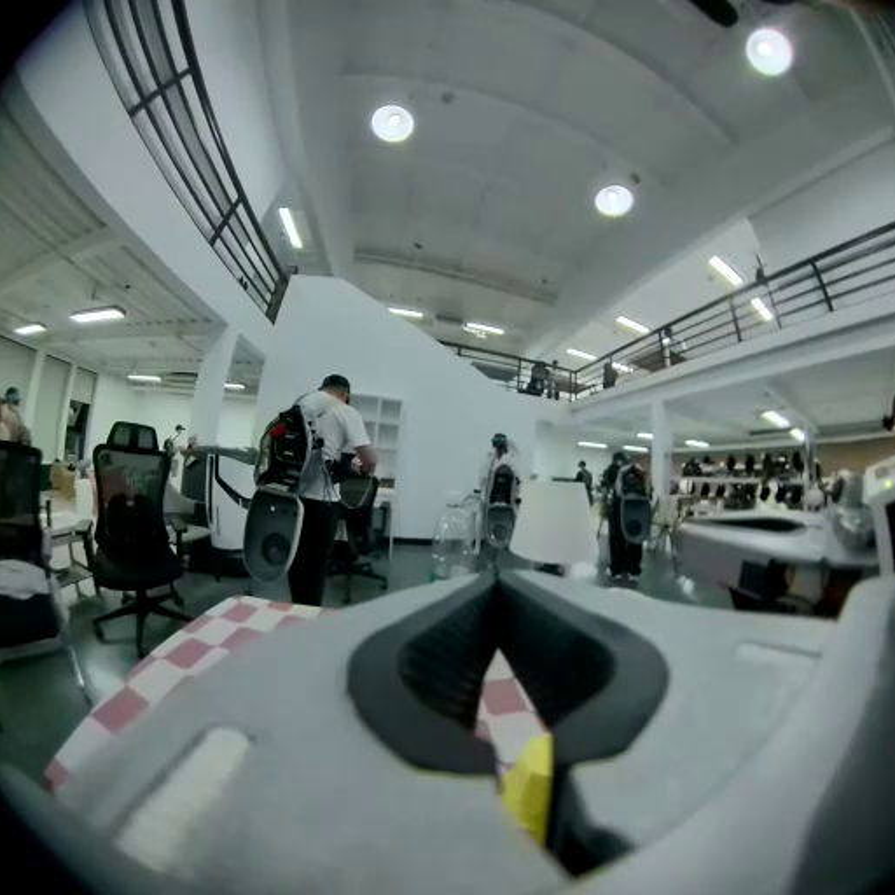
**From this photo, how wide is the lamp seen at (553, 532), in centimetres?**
about 16.3 cm

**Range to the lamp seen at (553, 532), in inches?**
about 20.4 in

